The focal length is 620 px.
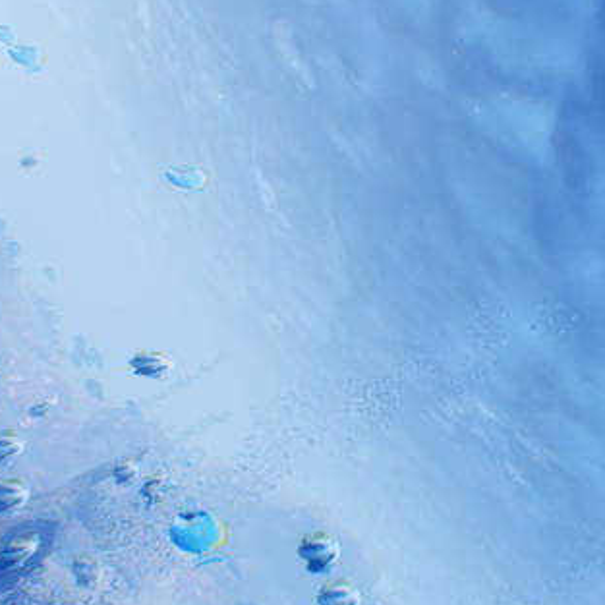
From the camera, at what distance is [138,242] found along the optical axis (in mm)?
72338

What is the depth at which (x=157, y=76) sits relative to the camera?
3391 centimetres

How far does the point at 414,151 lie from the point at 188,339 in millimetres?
65000

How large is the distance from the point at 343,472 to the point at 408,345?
882 inches

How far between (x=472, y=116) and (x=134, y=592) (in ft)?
55.9

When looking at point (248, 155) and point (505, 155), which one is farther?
point (248, 155)

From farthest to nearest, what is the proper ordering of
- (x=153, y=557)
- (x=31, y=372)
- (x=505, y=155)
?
(x=31, y=372) > (x=153, y=557) > (x=505, y=155)

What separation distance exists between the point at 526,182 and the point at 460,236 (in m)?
3.33

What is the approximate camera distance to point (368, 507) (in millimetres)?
40841

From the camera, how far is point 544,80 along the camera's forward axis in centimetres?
1139

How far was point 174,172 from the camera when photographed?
8.99 metres

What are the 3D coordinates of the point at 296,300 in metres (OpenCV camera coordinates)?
(-0.08, 0.03, 31.85)

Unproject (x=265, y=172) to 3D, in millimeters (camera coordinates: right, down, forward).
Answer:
(-1250, -5149, 26926)

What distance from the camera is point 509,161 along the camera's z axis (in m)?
13.2

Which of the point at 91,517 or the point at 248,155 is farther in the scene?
the point at 248,155

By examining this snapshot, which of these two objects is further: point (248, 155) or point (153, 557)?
point (248, 155)

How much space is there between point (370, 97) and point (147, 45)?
750 inches

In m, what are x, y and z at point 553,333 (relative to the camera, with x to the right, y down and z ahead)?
(6.15, 0.74, 14.32)

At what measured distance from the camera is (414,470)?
28542 mm

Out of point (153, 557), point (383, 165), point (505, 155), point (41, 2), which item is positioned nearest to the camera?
point (505, 155)

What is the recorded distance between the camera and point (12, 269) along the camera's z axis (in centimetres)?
3023

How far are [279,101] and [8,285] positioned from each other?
49.4 ft

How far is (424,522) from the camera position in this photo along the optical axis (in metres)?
31.3
